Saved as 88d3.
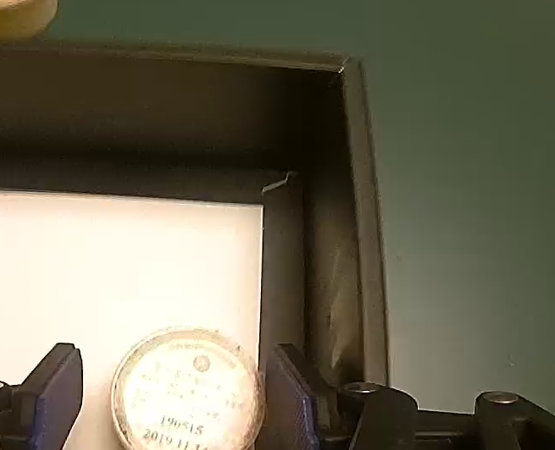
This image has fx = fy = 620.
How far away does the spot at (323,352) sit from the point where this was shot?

16.7 centimeters

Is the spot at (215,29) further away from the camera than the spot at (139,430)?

Yes

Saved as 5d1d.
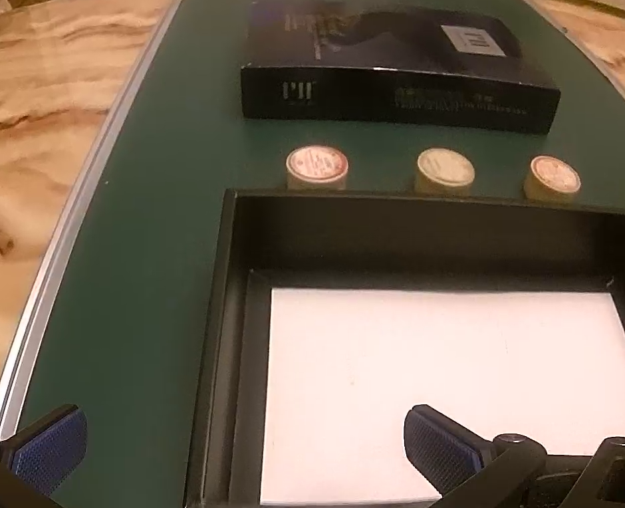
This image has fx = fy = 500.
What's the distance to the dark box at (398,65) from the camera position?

37.0 centimeters

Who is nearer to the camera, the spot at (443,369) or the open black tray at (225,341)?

The open black tray at (225,341)

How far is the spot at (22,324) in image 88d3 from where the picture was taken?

18.0 centimeters

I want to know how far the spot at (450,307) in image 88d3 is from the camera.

20.8 centimeters

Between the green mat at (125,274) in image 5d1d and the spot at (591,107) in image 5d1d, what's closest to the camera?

The green mat at (125,274) in image 5d1d

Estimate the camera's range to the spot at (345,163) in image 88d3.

16.3 centimeters

